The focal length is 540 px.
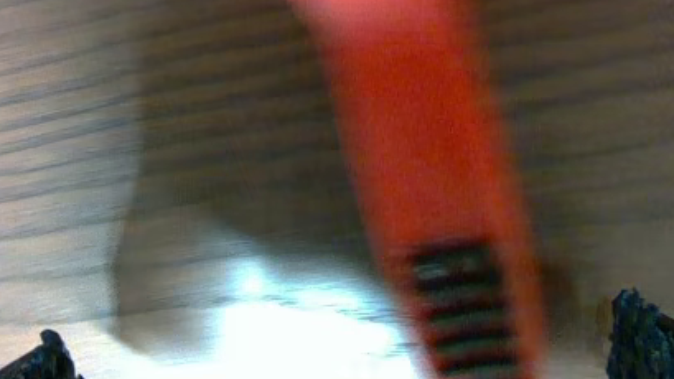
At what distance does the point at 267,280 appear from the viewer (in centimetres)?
10.7

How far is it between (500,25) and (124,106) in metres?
0.07

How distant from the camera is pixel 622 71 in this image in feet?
0.30

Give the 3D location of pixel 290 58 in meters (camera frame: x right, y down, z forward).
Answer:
(-0.008, -0.024, 0.096)

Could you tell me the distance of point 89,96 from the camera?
0.10 metres

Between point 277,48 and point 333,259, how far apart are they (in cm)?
4.2

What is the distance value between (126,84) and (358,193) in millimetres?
48

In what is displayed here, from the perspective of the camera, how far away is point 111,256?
0.11 m

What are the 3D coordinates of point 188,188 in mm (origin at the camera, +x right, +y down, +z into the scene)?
(-29, 0, 104)

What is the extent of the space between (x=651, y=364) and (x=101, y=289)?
10.5 cm

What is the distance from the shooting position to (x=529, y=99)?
95 millimetres

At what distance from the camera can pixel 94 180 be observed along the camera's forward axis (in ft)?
0.34

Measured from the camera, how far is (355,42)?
0.09 metres

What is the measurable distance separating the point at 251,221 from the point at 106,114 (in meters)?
0.04

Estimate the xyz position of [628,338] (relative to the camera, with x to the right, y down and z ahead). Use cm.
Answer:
(5.3, 2.7, 9.8)

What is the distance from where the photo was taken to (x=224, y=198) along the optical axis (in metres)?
0.10

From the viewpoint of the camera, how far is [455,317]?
0.10 meters

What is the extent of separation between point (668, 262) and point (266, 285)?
7.7 centimetres
